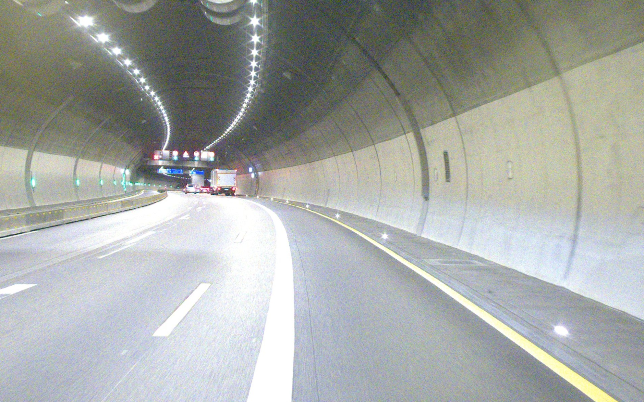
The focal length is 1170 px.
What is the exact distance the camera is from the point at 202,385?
8.70 m

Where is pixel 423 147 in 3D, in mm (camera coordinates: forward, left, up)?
(35520, -3082, 1614)

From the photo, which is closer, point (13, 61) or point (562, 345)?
point (562, 345)

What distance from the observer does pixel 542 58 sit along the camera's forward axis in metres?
17.6

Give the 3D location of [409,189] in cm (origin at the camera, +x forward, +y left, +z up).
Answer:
(4020, -300, 38)

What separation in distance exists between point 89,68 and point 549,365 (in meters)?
49.1

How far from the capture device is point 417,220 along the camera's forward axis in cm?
3669

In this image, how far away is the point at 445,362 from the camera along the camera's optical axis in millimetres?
9799

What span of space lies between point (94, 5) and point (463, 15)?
2531 cm

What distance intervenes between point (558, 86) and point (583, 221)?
207 cm

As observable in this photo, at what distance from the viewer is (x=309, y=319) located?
1287cm

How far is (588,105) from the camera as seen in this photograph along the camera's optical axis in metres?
15.9

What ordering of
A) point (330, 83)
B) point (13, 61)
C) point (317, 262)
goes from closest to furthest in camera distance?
1. point (317, 262)
2. point (13, 61)
3. point (330, 83)

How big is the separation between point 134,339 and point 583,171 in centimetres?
806

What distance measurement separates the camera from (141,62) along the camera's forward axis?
62.8 meters

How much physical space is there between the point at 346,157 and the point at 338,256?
1715 inches

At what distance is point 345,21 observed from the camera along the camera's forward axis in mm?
32999

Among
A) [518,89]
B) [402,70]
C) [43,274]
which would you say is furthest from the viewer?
[402,70]

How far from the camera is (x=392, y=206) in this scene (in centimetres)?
4497

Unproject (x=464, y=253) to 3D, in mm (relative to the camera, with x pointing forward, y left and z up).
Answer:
(23259, -2826, -1041)

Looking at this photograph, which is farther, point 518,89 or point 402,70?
point 402,70

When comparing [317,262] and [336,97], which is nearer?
[317,262]

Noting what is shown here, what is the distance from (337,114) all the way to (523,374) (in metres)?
48.6
